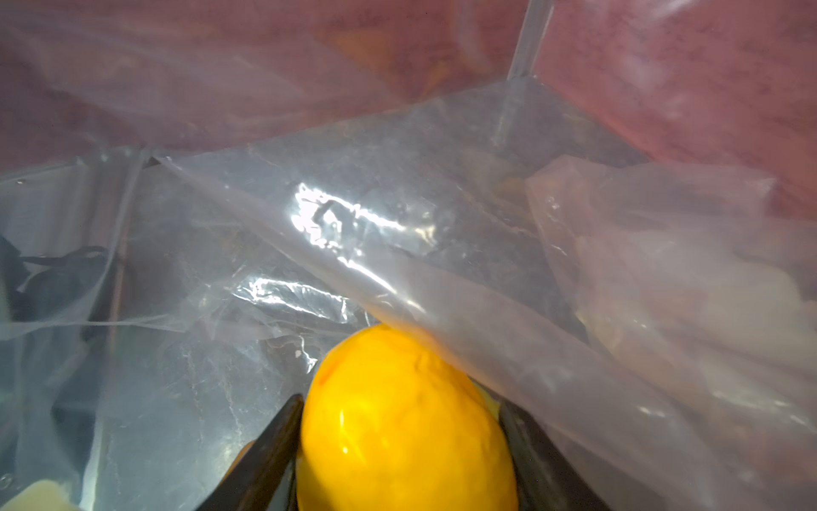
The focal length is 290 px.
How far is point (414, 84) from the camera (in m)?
0.557
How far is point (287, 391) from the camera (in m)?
0.247
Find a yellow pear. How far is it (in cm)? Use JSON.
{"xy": [398, 398], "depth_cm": 7.3}
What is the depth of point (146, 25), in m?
0.358
